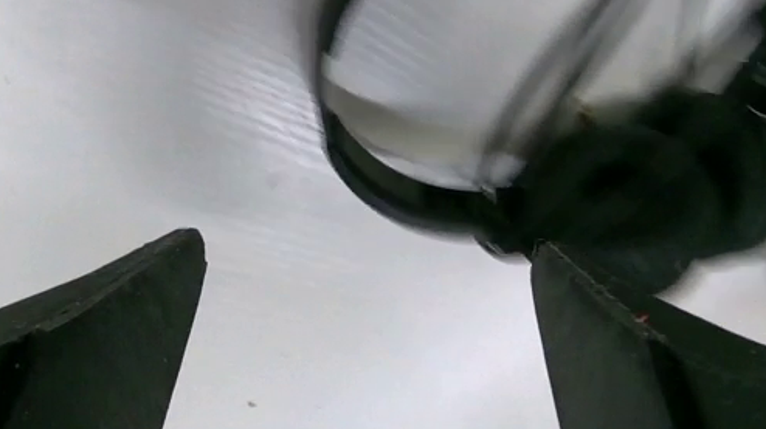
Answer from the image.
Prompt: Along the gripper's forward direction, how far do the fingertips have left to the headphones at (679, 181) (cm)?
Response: 5.6 centimeters.

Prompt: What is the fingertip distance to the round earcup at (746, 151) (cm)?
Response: 15.1 centimeters.

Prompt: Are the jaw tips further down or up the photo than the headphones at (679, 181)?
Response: Down.

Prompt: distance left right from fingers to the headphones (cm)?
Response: Right by 10.9 centimeters.

